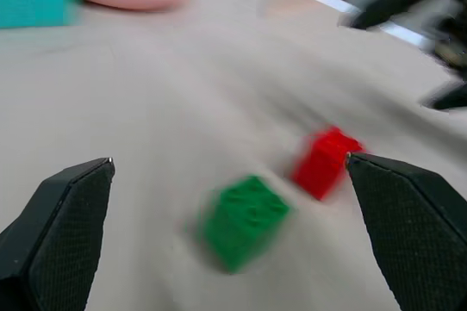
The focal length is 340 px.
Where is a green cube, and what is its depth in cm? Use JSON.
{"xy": [245, 218], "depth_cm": 16.3}
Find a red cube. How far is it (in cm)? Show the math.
Pixel: (318, 173)
Endpoints: (304, 190), (345, 135)
Apparent size = √((345 - 304)² + (190 - 135)²) = 69 px
True size ≈ 4.7 cm
Distance = focal length · true size / apparent size = 340 · 4.7 / 69 = 23.2 cm
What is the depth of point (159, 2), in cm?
41.9
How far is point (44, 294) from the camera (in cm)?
6.0
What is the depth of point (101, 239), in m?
0.090
